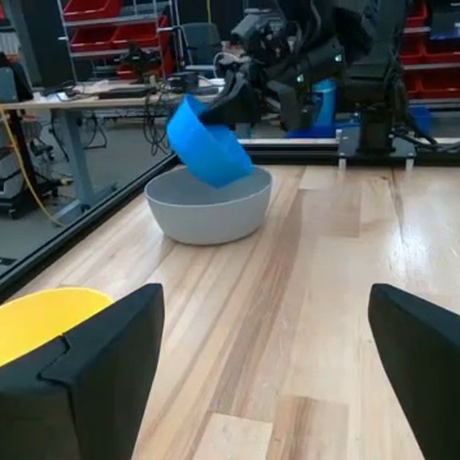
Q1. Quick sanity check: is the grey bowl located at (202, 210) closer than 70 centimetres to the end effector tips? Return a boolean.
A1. true

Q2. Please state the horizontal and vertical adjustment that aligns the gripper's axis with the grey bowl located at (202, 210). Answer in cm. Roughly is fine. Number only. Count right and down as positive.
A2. -4, 8

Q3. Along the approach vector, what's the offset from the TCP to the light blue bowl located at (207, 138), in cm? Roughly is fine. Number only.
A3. 36

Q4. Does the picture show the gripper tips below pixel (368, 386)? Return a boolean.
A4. false

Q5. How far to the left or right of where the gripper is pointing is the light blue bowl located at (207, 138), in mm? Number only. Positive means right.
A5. -38

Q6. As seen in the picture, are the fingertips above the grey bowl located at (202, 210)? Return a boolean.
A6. false

